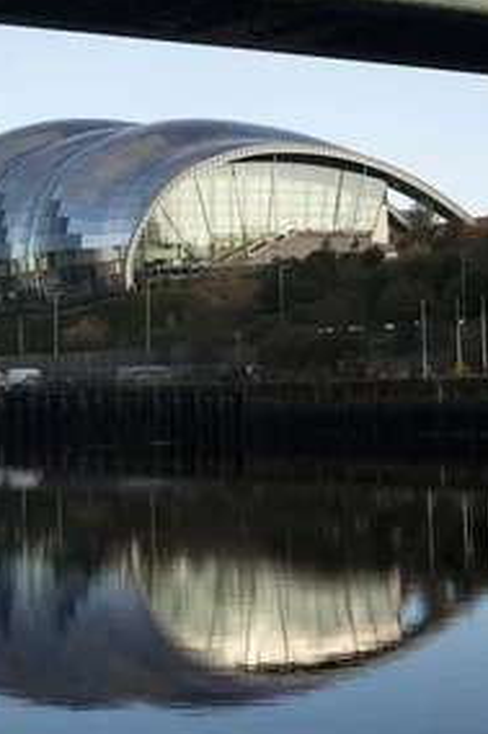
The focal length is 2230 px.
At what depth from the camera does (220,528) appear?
53733 millimetres

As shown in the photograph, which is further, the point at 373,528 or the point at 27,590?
the point at 373,528

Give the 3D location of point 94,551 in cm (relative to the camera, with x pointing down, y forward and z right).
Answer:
(409, 4965, -333)

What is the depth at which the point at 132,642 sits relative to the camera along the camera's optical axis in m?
35.2

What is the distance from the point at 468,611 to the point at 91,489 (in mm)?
35235

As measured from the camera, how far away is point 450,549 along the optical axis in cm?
4630

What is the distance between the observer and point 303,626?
35848mm

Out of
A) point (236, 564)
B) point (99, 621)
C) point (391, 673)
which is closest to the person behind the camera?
point (391, 673)

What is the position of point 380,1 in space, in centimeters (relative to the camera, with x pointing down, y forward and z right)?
(-1057, 6407, 397)

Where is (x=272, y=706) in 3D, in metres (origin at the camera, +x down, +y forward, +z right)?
(4.33, 28.79, 0.36)

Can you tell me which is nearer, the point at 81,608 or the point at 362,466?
the point at 81,608

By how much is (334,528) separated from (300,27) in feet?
70.7

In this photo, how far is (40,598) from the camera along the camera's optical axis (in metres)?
41.4

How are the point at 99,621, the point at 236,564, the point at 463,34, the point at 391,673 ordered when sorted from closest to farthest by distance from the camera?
the point at 391,673
the point at 99,621
the point at 236,564
the point at 463,34

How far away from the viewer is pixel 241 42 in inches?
2703

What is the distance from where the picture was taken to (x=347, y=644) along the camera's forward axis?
33.7 metres

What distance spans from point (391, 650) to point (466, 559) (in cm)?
1139

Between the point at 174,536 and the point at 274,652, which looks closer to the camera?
the point at 274,652

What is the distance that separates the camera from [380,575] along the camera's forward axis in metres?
42.6

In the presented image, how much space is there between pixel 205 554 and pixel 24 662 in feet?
47.9

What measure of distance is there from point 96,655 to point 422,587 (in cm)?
849

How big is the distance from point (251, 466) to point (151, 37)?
784 inches

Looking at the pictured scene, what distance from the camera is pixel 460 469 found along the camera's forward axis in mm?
70664
